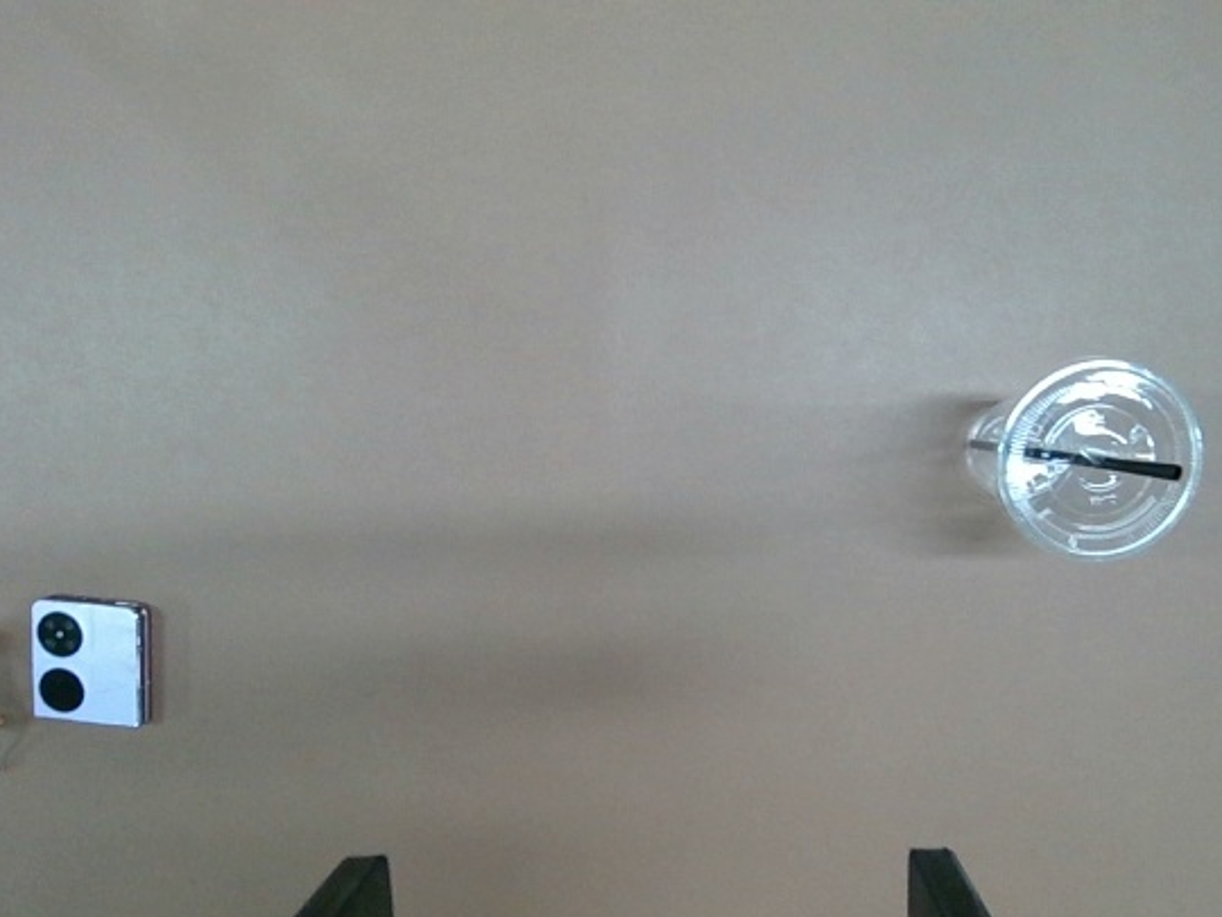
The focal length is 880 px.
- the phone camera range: 59.1 centimeters
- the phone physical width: 7.9 centimeters
